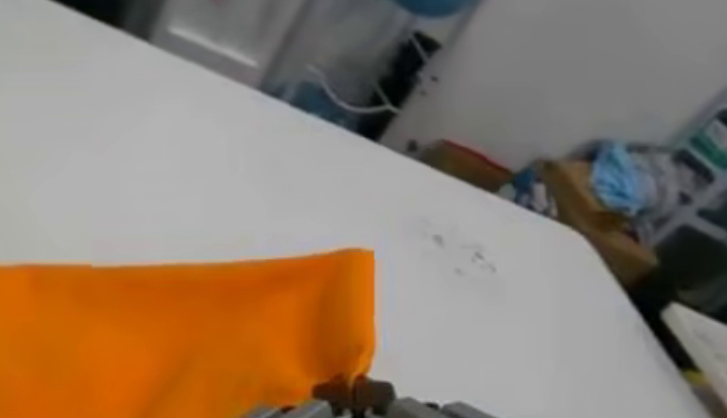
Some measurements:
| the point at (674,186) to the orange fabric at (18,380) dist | 2.5m |
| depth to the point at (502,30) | 2.0m |
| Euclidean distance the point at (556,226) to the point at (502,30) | 1.3m |
